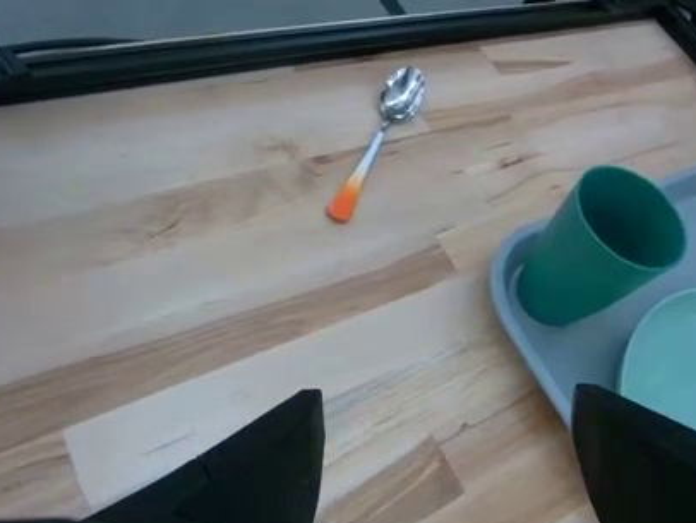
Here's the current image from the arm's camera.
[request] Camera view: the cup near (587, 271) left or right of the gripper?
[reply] Right for the cup near (587, 271).
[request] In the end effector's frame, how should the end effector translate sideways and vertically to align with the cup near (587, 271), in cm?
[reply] You'd move 10.3 cm to the right and 3.4 cm down.
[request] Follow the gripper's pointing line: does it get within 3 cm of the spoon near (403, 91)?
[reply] nope
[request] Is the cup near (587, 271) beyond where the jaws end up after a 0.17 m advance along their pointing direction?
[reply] yep
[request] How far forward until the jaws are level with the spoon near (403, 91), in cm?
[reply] That'd be 40.1 cm.
